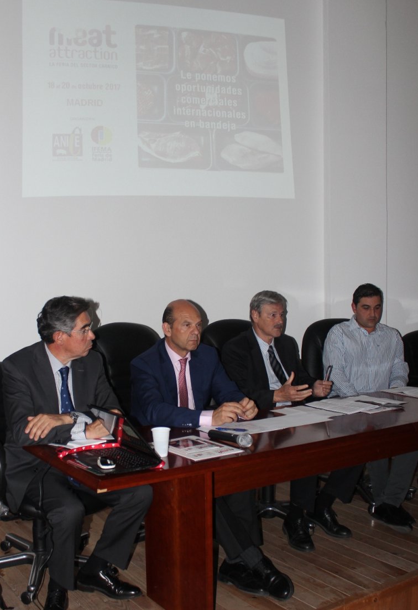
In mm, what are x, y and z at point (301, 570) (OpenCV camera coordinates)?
(413, 1184, 2796)

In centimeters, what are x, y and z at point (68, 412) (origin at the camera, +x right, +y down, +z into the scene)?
(-59, 45, 262)

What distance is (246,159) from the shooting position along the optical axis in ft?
14.8

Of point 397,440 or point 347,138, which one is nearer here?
point 397,440

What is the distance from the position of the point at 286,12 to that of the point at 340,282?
6.77 ft

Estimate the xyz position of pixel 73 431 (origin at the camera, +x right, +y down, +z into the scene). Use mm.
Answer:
(-514, 480, 2383)

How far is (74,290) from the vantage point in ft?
13.3

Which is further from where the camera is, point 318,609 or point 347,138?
point 347,138

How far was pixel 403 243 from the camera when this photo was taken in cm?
513

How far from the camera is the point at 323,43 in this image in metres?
4.82

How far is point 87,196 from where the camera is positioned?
4054mm

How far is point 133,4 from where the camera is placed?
413cm

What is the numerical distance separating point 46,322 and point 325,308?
9.08ft

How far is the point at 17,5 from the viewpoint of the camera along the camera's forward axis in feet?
12.5

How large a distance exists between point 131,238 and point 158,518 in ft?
7.21

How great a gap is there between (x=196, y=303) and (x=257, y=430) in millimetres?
2021

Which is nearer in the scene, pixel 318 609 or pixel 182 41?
pixel 318 609

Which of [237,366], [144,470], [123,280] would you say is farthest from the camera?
[123,280]

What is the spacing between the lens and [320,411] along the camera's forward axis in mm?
2873

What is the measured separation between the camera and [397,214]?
5.09 meters

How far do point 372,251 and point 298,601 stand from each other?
3089 mm

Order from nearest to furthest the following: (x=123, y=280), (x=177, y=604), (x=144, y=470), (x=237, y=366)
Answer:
(x=144, y=470)
(x=177, y=604)
(x=237, y=366)
(x=123, y=280)

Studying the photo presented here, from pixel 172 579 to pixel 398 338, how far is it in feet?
7.09
